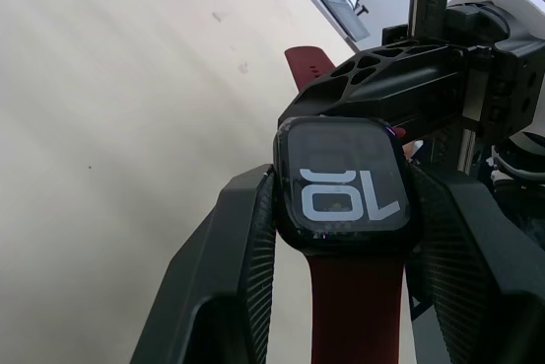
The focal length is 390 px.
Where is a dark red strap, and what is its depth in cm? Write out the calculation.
Pixel: (357, 310)
Endpoints: (312, 315), (399, 315)
Size in pixels = 399 - 312 = 87 px
Actual size ≈ 1.9 cm
Distance = focal length · actual size / size in pixels = 390 · 1.9 / 87 = 8.5 cm
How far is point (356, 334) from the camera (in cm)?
8.5
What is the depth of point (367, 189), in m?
0.09
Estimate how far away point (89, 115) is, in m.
0.17
